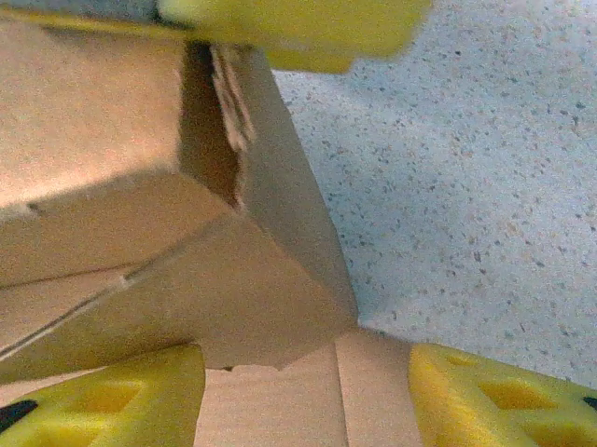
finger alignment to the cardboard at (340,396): Right: 0.018m, then down: 0.080m
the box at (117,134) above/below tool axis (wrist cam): Up: 0.062m
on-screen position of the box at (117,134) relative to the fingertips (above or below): Above
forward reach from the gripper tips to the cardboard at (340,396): 0.054m
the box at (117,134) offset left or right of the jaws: Left: 0.026m
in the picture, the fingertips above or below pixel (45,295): Below
